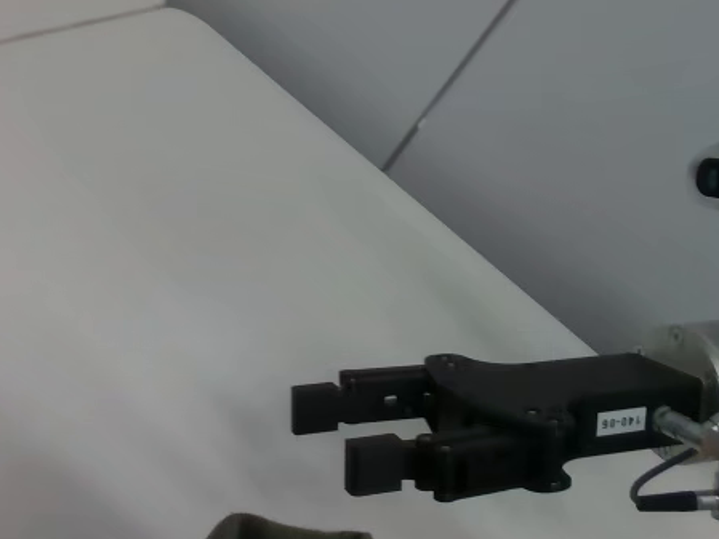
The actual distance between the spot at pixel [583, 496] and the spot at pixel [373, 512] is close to 0.17m.
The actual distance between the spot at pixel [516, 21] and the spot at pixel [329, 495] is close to 0.38m.
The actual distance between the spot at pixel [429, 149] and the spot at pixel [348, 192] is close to 0.10m.
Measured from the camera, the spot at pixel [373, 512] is 0.46m away.
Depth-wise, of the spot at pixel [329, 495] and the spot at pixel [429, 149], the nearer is the spot at pixel [329, 495].
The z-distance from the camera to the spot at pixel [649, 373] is 0.36m.
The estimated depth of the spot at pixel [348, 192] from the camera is 0.68m.
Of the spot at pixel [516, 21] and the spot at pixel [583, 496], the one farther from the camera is the spot at pixel [516, 21].
